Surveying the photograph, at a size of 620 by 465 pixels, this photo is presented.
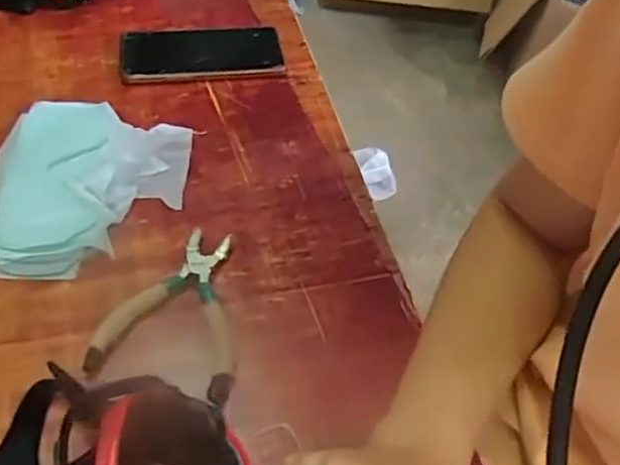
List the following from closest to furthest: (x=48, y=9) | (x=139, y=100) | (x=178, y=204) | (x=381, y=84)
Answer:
(x=178, y=204)
(x=139, y=100)
(x=48, y=9)
(x=381, y=84)

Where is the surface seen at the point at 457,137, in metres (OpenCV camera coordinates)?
(0.394, -0.254, 1.628)

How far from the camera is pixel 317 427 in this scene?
14.98 inches

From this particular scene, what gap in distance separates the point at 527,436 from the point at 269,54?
1.318 ft

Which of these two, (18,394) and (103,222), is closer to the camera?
(18,394)

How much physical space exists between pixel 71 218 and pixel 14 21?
1.008ft

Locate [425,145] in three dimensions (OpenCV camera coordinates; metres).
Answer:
(0.301, -0.226, 1.578)

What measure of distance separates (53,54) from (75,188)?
0.689 feet

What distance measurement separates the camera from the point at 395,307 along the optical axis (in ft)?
1.43

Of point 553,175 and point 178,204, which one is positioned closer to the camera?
point 553,175

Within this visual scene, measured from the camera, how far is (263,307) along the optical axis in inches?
16.76

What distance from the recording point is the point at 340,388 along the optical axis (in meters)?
0.40

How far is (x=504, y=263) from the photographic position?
40.1 centimetres

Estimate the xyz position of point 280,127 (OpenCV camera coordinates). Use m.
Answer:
(-0.026, -0.094, 0.540)

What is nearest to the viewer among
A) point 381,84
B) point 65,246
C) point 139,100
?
point 65,246

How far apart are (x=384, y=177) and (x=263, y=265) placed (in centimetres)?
103.3

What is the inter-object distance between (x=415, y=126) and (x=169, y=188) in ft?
4.08

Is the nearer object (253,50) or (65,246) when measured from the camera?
(65,246)

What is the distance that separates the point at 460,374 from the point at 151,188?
0.27m

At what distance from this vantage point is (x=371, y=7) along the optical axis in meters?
1.82

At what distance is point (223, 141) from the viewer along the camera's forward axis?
0.53 meters

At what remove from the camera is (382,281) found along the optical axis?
1.466ft

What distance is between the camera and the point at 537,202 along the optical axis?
429mm
